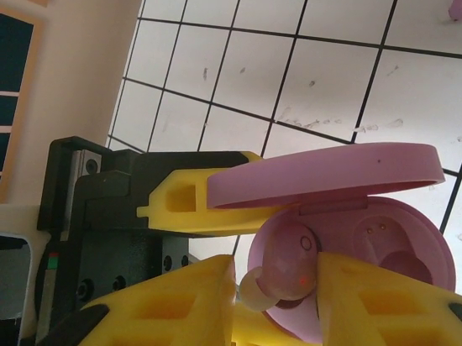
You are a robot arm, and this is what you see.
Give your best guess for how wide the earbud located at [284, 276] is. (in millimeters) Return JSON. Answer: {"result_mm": 17}
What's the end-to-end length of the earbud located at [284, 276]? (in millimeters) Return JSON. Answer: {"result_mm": 27}
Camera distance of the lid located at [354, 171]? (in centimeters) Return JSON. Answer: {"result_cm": 7.2}
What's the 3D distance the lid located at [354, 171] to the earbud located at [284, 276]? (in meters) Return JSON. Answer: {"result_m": 0.039}
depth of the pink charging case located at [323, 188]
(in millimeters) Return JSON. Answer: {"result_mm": 72}
